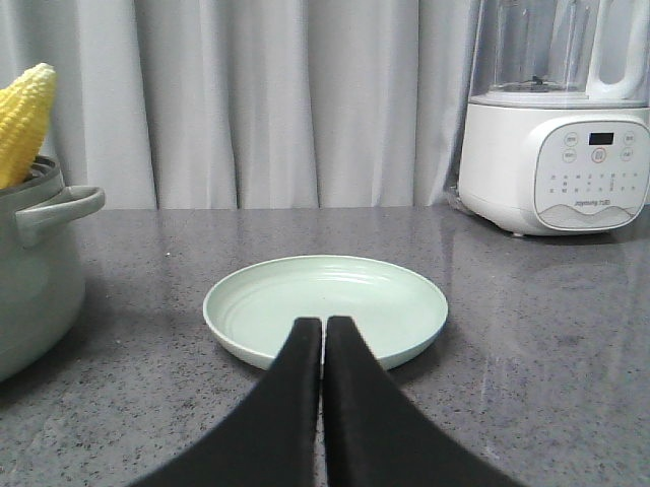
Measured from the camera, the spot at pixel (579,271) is 54 centimetres away.
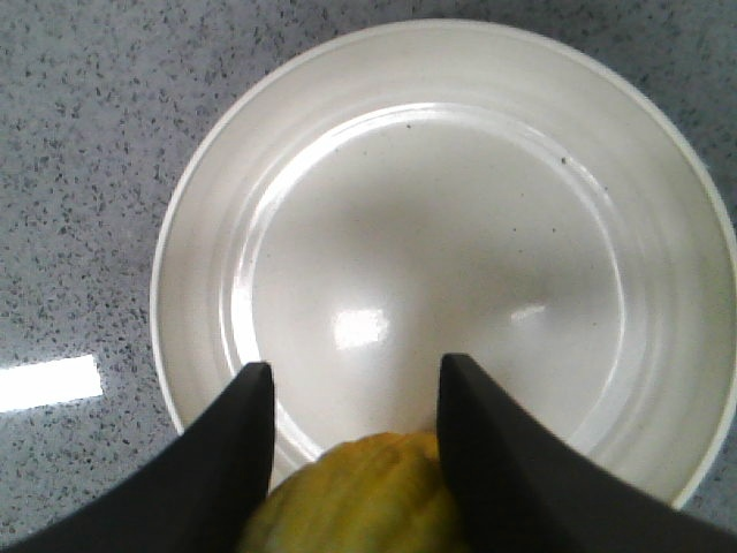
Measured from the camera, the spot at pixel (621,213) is 19 centimetres away.
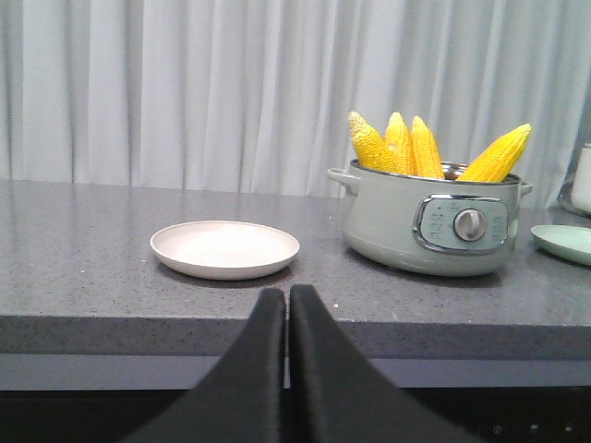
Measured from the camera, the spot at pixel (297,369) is 8 centimetres away.
